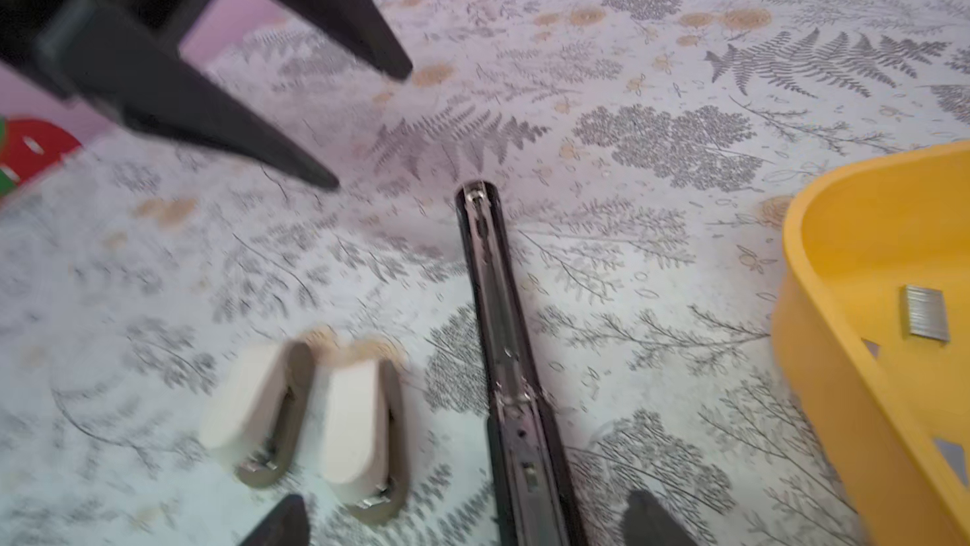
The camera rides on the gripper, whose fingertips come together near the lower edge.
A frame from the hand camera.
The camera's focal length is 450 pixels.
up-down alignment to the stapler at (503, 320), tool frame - down: 1.1 inches
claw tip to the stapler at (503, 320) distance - 4.7 inches
